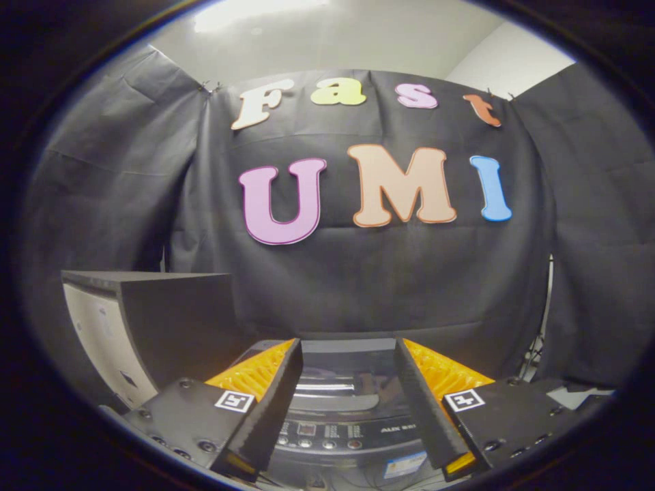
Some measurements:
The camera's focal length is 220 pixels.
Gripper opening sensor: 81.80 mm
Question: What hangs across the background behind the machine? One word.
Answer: Curtain

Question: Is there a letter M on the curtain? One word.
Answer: Yes

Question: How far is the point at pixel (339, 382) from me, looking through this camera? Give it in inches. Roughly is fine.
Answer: 13

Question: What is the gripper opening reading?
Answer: 81.80 mm

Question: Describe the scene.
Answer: A wide, fisheye view shows two dark gripper fingers with orange parts in front of a dark machine with a row of buttons. Black cloth hangs behind it, decorated with large colourful cutouts. A black and silver box-shaped object stands on the left.

